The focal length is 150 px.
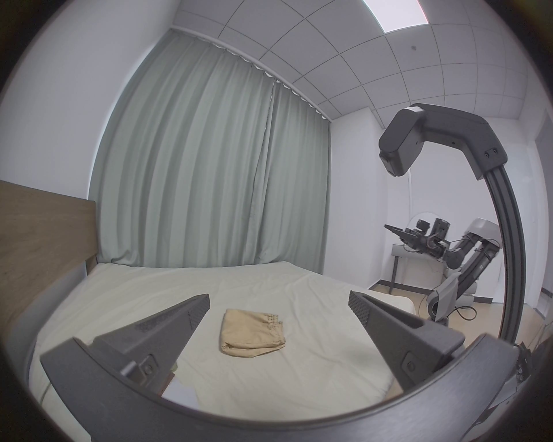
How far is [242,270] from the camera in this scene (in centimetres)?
136.8

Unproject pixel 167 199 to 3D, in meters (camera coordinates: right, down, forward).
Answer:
(-0.911, -0.182, 1.073)

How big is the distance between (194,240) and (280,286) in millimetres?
848

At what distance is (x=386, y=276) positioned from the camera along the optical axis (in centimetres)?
209.2

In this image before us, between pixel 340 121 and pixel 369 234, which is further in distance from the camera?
pixel 340 121

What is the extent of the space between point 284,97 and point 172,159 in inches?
68.53

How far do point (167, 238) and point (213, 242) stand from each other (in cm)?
42.4

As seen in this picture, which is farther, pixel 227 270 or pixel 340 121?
pixel 340 121

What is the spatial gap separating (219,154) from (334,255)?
6.893 feet

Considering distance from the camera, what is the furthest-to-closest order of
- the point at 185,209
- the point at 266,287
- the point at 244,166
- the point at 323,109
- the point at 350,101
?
the point at 323,109 > the point at 350,101 > the point at 244,166 > the point at 185,209 > the point at 266,287

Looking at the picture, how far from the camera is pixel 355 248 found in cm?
202.0

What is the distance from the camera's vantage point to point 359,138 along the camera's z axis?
6.630ft

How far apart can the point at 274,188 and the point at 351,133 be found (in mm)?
1723

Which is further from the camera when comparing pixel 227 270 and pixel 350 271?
pixel 350 271

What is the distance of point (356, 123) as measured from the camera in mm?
2058

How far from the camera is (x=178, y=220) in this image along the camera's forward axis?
114.1cm

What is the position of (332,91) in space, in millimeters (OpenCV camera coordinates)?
(872, -2005, 1771)

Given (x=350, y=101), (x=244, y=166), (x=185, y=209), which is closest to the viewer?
(x=185, y=209)

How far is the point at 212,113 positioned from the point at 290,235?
1669 millimetres

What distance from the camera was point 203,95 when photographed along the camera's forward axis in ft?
3.642

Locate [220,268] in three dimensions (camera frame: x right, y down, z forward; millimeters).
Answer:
(-529, 448, 1340)

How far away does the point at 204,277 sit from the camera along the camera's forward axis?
105.8 centimetres

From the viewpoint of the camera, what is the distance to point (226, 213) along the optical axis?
1429 mm
